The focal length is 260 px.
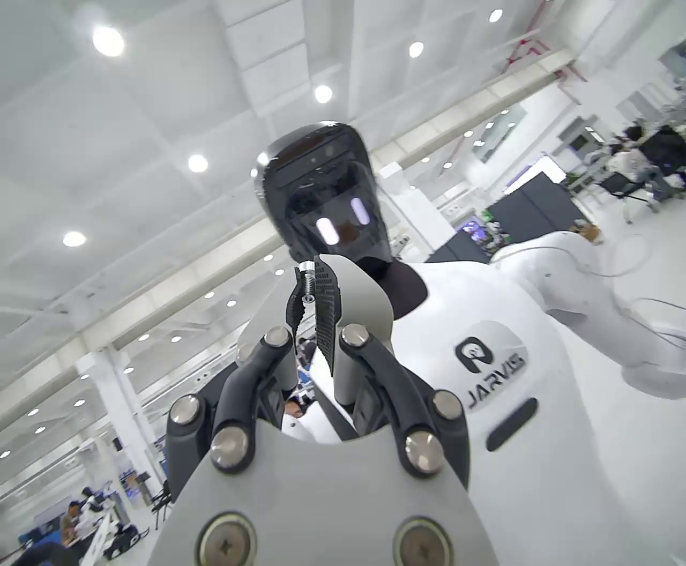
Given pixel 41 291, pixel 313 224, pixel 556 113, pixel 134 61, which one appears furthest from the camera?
pixel 556 113

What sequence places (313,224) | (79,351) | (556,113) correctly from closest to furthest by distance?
(313,224)
(79,351)
(556,113)

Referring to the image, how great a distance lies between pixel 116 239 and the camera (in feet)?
11.668

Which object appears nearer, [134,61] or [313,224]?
[313,224]

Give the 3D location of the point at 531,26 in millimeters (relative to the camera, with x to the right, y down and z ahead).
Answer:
(4113, -4958, 4491)

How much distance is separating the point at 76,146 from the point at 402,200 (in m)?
4.477

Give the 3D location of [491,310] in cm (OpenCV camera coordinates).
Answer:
(17.7, 3.9, 27.1)

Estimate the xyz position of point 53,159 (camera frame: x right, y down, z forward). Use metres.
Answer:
(-2.715, -1.137, 2.393)

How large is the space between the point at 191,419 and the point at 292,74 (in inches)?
154.46

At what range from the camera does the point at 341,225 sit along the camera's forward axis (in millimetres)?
334

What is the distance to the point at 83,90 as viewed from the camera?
2114 mm

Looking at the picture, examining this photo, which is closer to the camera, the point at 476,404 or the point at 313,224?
the point at 476,404

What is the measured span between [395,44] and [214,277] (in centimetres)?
456.8

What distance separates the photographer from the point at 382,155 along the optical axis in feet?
16.461

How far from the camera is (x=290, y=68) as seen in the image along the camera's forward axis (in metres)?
2.995

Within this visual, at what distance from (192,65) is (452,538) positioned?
137.29 inches

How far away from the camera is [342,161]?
315 millimetres

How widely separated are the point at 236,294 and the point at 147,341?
191.2 centimetres

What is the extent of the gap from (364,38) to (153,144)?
114.52 inches

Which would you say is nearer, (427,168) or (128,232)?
(128,232)

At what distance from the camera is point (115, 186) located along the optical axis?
2.967 metres

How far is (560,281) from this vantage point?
13.10 inches

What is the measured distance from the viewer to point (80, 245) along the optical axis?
3295 millimetres
